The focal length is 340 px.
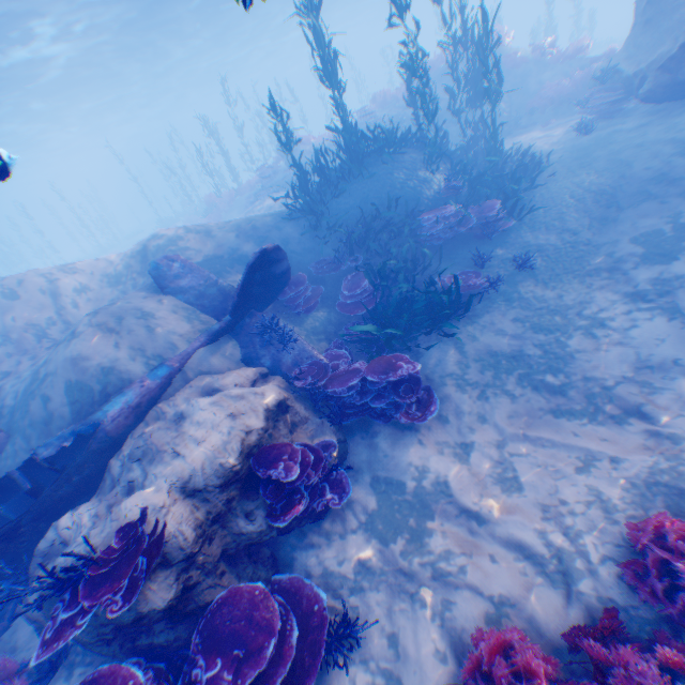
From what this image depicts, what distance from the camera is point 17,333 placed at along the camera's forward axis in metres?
9.37

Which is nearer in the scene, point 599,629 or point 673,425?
point 599,629

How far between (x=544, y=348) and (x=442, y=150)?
8521 millimetres

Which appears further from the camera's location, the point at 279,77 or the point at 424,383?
the point at 279,77

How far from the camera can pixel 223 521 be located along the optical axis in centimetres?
477

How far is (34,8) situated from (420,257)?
920 inches

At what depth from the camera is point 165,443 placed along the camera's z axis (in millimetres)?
5207

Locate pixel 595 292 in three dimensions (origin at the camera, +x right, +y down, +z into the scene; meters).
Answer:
(5.27, -1.04, 7.12)

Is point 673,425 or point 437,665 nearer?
point 437,665

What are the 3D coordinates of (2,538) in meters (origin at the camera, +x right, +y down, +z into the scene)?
(-5.11, 2.95, 5.15)

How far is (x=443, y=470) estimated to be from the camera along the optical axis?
6000 millimetres

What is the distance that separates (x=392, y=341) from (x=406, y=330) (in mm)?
667

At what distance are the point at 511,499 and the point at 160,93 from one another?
55242 mm

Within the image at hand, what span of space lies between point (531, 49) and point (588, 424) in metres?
20.2

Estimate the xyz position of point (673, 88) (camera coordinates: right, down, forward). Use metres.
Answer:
(9.07, -6.96, 9.38)

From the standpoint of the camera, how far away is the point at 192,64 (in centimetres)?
3622

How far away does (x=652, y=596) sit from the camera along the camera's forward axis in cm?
355

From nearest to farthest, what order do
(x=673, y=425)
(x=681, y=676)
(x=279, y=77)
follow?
(x=681, y=676), (x=673, y=425), (x=279, y=77)

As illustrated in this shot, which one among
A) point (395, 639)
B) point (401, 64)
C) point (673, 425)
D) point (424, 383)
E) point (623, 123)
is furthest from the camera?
point (623, 123)

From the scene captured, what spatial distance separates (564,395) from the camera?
6.27m

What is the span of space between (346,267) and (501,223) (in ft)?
14.5

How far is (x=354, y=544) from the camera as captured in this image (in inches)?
212

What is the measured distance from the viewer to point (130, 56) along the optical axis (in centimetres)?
2727
